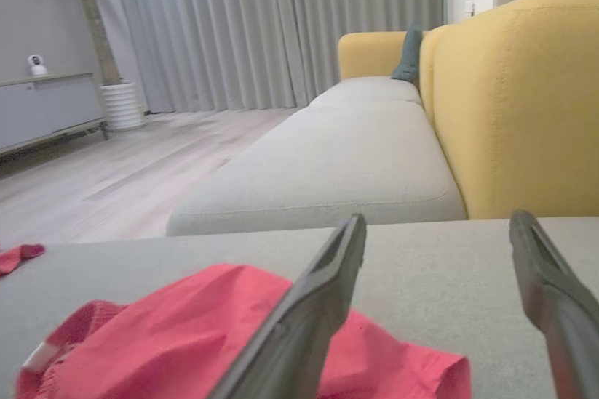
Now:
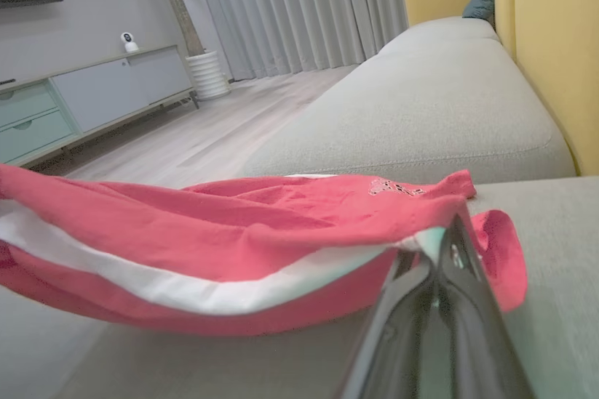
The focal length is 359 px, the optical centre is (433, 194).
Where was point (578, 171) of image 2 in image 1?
[467, 217]
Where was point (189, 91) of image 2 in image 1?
[99, 122]
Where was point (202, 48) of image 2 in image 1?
[119, 78]
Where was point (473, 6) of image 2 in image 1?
[400, 69]
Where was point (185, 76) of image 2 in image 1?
[97, 106]
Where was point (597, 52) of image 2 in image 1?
[476, 132]
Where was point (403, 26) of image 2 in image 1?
[336, 77]
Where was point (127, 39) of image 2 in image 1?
[34, 62]
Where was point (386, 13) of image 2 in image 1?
[320, 62]
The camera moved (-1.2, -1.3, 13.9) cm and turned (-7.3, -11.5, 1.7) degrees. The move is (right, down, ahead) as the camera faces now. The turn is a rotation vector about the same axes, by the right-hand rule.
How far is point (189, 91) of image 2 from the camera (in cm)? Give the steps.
Match in image 1: (99, 122)
Lens distortion: too large to triangulate
Depth by eye ≈ 281.3 cm
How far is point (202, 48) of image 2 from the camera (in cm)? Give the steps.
Match in image 1: (119, 78)
Lens distortion: too large to triangulate
Depth by eye ≈ 313.6 cm
